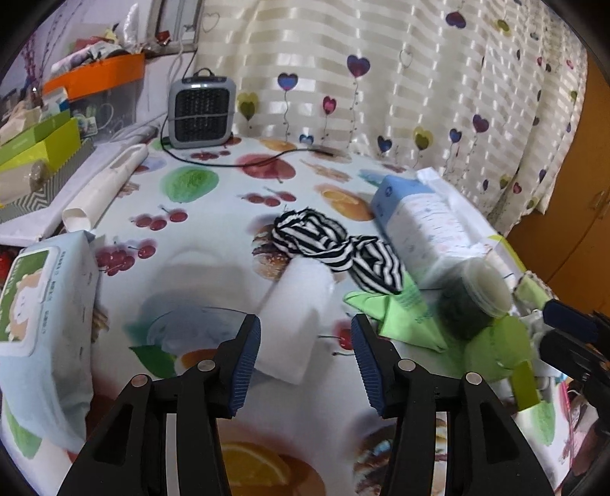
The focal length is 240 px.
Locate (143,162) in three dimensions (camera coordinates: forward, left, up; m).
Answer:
(0.302, 0.268, 0.161)

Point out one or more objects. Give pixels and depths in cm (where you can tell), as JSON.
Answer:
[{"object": "black-and-white striped cloth", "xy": [331, 244], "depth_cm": 19.8}, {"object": "rolled white cloth", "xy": [295, 308], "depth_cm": 16.3}, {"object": "grey heater", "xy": [199, 110], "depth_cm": 30.8}, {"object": "green cloth", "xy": [404, 308], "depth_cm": 19.5}, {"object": "paper roll", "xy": [107, 186]}]

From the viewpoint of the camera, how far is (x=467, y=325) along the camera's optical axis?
0.186 m

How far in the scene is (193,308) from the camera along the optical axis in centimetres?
16.7

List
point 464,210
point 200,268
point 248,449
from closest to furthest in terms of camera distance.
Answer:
1. point 248,449
2. point 200,268
3. point 464,210

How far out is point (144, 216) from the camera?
22.0 centimetres

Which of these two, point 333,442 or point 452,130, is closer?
point 333,442

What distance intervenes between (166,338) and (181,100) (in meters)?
0.357

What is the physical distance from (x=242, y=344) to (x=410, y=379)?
0.219 ft

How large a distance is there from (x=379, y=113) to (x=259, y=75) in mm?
324

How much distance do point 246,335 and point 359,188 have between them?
322 mm

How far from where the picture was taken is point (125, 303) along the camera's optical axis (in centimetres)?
15.1

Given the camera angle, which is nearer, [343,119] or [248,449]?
[248,449]

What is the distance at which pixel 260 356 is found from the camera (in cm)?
13.8

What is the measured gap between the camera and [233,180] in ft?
0.989

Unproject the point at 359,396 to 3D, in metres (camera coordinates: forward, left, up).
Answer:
(0.147, -0.040, -0.100)

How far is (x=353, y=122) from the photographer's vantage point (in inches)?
21.82

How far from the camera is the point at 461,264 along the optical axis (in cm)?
19.7
